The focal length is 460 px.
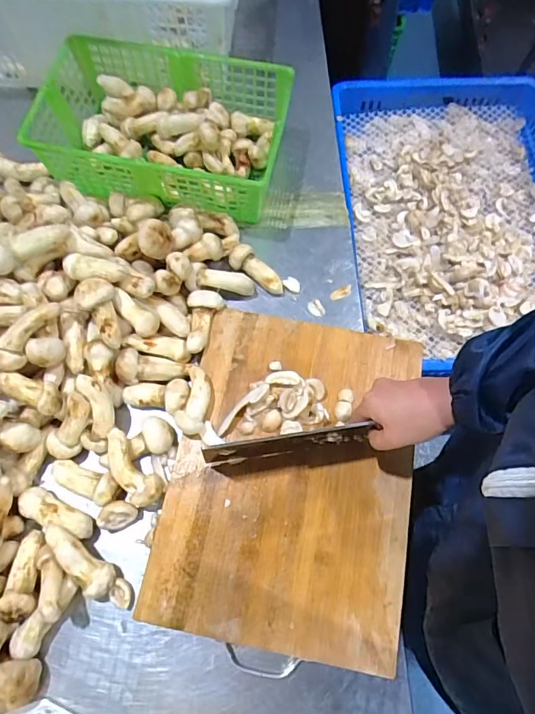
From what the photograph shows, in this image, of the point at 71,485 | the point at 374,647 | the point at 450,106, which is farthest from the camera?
the point at 450,106

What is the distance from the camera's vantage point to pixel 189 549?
509 millimetres

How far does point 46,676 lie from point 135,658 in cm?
9.2

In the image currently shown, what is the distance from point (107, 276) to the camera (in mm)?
549

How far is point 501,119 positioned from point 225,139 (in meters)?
0.59

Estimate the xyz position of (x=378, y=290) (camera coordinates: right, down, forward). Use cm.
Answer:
(19.3, -11.5, 79.4)

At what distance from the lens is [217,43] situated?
2.407 ft

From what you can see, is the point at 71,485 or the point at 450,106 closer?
the point at 71,485

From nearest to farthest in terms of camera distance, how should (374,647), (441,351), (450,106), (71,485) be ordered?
(374,647) < (71,485) < (441,351) < (450,106)

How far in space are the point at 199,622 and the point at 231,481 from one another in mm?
147

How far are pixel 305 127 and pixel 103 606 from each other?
0.75 m

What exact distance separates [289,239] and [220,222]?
0.10 metres

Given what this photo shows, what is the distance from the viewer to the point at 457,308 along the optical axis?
77.5 centimetres

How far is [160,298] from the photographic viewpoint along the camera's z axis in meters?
0.58

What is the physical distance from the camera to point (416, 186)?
0.86 meters

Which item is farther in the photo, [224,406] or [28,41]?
[28,41]

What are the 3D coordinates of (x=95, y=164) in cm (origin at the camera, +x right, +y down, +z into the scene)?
(-23.6, -26.3, 62.9)

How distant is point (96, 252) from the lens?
0.57 metres

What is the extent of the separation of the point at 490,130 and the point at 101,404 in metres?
0.90

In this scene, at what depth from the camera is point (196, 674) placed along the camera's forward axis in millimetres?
483

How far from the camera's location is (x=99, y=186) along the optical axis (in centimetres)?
68.5

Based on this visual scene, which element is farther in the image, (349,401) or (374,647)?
(349,401)

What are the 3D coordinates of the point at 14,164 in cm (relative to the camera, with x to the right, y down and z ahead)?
(-38.2, -29.0, 69.4)
